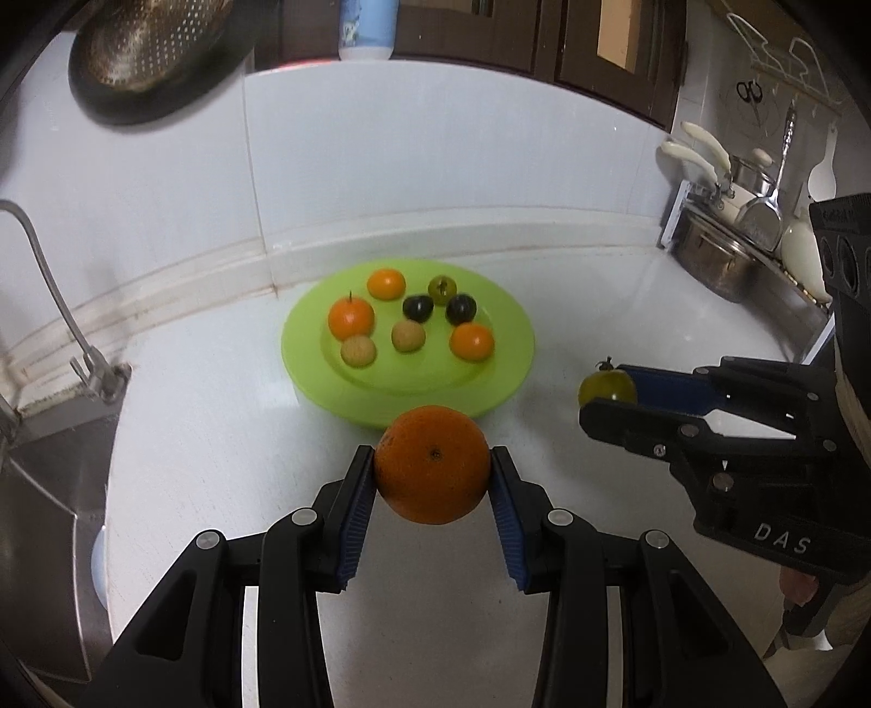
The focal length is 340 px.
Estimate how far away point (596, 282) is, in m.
0.40
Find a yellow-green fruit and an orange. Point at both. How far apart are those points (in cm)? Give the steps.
Yellow-green fruit: pixel (612, 384), depth ≈ 13.0 cm
Orange: pixel (434, 453), depth ≈ 9.9 cm
Difference across the image ≈ 8.0 cm
Depth difference = 13.0 − 9.9 = 3.1 cm
Straight-line distance = √(difference across the image² + depth difference²) = √(8.0² + 3.1²) = 8.6 cm
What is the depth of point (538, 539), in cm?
7.1
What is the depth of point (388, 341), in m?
0.29
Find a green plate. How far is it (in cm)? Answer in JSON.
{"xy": [370, 396], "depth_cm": 23.6}
